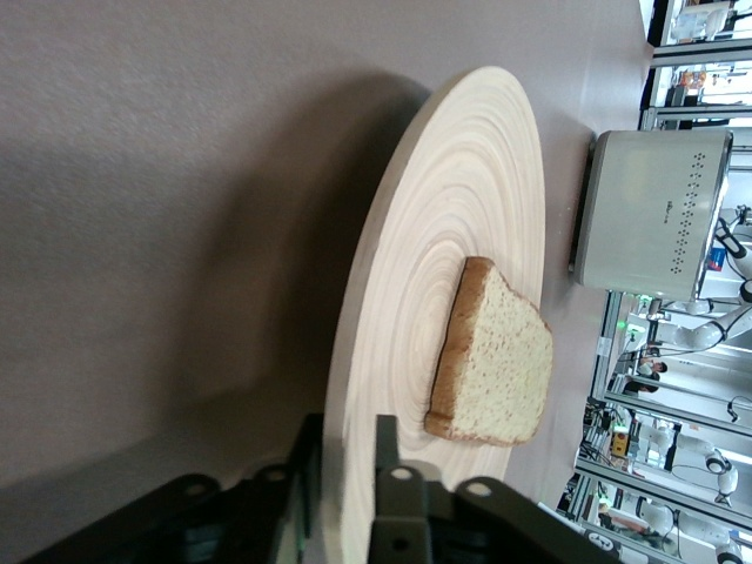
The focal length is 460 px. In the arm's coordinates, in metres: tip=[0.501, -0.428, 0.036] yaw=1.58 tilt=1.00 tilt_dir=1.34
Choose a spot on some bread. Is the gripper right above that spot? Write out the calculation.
Bread: at (489, 393)
Going straight down, the gripper lands at: (351, 459)
Offset right in the picture ~ 0.156 m
Offset up in the picture ~ -0.050 m, after correcting for the viewing angle (in raw pixels, the point is above the landing spot)
Picture right, in the arm's axes = (cos(yaw), sin(yaw)) = (cos(1.58), sin(1.58)) = (-0.009, 1.000)
Picture up, in the arm's axes = (-sin(yaw), cos(yaw)) = (-1.000, -0.009)
Move = offset right * picture right + offset up * picture up = 0.156 * (-0.009, 1.000) + (-0.050) * (-1.000, -0.009) = (0.049, 0.156) m
Target = tip + move = (0.501, -0.428) + (0.049, 0.156) = (0.550, -0.272) m
Distance to move = sqrt(0.049**2 + 0.156**2) = 0.164 m
Lined up (within 0.02 m)? 0.164 >= 0.02, so no
